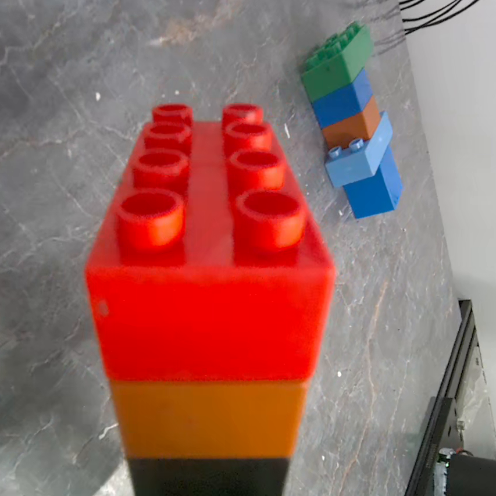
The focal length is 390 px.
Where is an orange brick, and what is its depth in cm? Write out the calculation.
Position in the image: (229, 425)
Opposite edges: (117, 419), (300, 419)
Span in the image = 300 - 117 = 183 px
Real span ≈ 3.0 cm
Depth = focal length × real span / span in the image = 390 × 3.0 / 183 = 6.4 cm
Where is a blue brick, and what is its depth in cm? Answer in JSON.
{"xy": [341, 103], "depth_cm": 27.7}
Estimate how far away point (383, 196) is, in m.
0.307
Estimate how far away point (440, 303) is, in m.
0.498
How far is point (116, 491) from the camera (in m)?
0.150
